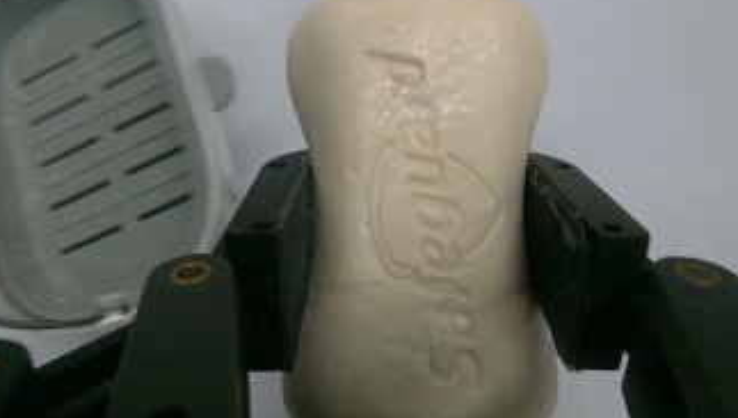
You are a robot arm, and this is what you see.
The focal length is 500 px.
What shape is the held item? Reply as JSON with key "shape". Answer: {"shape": "rounded bar with a narrower middle"}
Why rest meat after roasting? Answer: To help it keep its juices
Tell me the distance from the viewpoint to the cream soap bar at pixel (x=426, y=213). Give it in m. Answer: ~0.093 meters.
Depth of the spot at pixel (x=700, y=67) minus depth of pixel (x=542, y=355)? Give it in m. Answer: ~0.119 meters.
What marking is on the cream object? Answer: It has lettering and a curved outline molded into its surface.
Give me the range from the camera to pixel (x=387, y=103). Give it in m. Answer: ~0.093 meters.
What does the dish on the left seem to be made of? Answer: It seems to be made of plastic.
